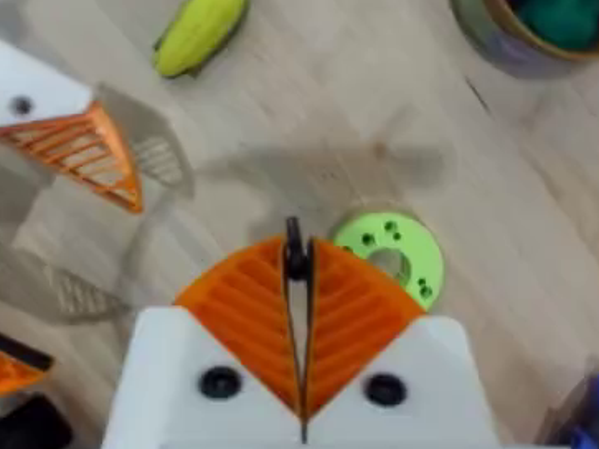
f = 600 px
Measured from the camera, the closer of the surface at (215, 296) and the surface at (225, 165) is the surface at (215, 296).
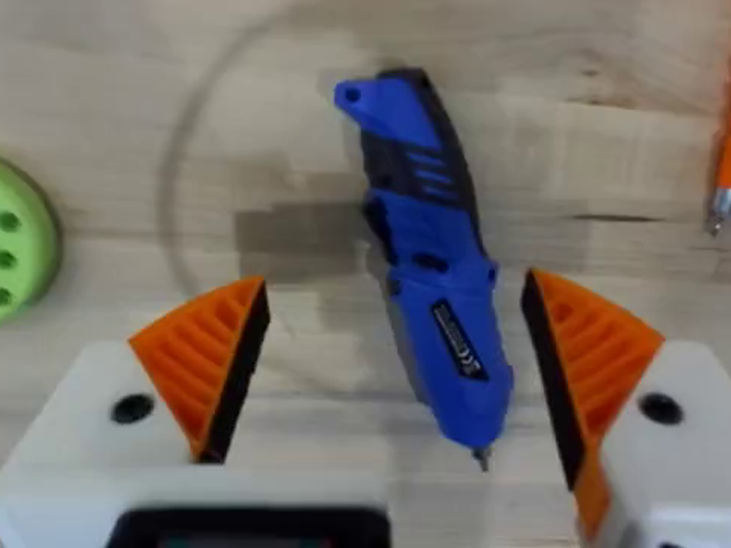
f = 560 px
Measured from the camera, the closer of the surface at (550, 183) and the surface at (64, 38) is the surface at (64, 38).
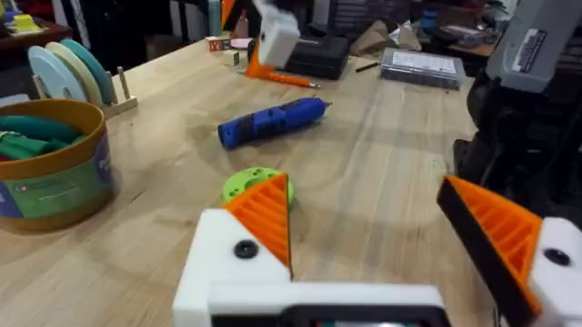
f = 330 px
Measured from the camera, the closer of the bucket at (55, 168) and the surface at (375, 92) is the bucket at (55, 168).
